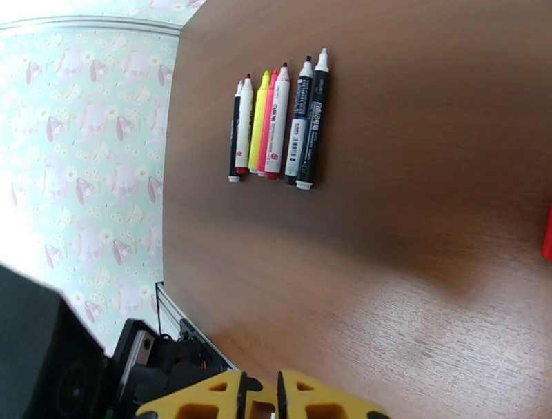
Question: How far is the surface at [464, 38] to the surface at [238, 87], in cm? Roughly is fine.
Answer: Around 29 cm, point to point.

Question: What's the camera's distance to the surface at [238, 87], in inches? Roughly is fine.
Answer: It's about 14 in away.

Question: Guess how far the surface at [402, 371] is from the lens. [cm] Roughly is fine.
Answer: It's about 19 cm away.

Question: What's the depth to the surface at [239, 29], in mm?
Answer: Somewhere near 364 mm.

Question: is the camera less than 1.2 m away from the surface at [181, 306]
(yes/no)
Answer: yes

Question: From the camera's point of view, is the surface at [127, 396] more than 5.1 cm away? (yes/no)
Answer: yes

